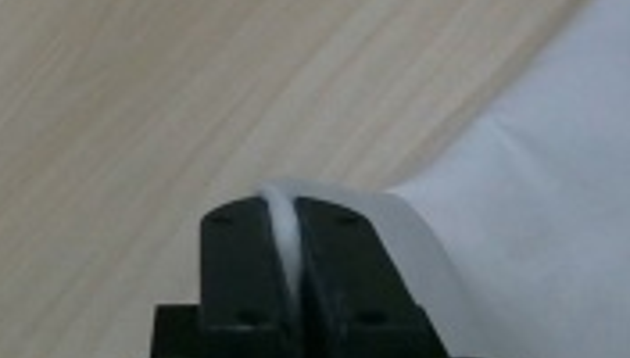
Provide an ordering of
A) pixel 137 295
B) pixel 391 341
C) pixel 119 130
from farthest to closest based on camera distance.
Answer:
pixel 119 130, pixel 137 295, pixel 391 341

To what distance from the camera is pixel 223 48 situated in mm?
285

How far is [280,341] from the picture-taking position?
7.9cm

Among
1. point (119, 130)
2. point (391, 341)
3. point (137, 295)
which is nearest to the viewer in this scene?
point (391, 341)

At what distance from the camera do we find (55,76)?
0.28m

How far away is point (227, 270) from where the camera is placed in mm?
91

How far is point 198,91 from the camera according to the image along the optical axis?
0.913ft

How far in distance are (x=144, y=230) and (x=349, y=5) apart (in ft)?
0.37

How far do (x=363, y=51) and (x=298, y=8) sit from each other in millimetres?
30

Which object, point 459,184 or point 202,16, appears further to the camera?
point 202,16

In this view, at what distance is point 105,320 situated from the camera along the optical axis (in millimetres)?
245

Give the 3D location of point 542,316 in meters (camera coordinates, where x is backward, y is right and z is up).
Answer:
(-0.235, 0.065, -0.040)

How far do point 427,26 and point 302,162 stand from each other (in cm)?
6.8

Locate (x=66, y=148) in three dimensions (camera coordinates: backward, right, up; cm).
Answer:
(-27.0, -8.9, 1.1)

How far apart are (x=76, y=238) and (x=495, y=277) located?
136mm

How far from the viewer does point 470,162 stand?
25.7 cm

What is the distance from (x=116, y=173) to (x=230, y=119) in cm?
4.4

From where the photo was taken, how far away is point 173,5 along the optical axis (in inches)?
11.55

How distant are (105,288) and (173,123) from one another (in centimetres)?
6.3

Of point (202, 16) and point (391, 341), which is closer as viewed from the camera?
point (391, 341)

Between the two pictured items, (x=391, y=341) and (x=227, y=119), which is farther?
(x=227, y=119)

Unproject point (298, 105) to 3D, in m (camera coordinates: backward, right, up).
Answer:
(-0.274, -0.007, 0.025)

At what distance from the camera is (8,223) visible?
259 mm
